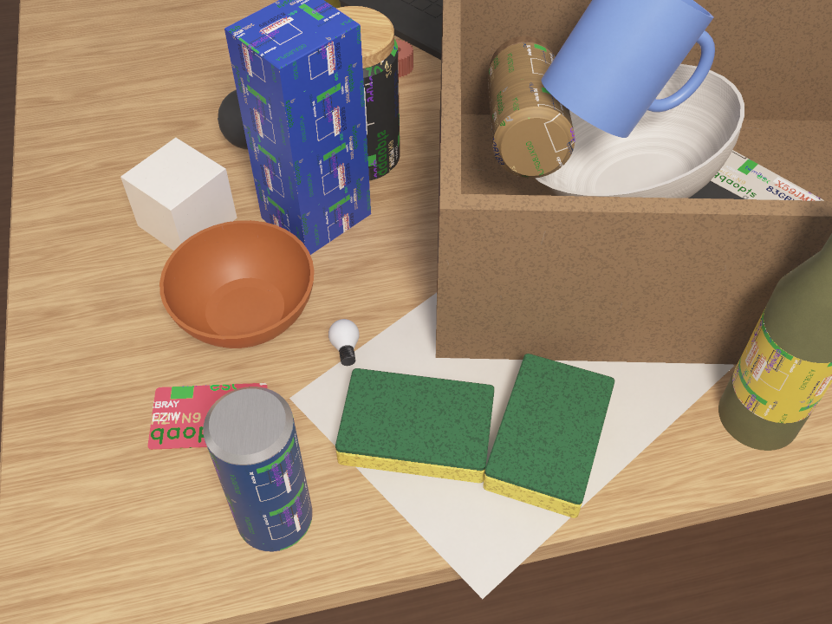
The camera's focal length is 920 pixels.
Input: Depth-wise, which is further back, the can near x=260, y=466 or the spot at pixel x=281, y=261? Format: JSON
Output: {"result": "spot at pixel x=281, y=261"}
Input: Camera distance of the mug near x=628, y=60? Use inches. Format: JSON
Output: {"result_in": 25.4}
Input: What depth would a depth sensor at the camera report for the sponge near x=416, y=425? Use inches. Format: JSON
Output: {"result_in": 26.1}
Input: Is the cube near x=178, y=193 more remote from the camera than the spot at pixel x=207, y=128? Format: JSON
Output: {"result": false}
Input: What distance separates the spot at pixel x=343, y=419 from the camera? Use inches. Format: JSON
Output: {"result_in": 26.2}
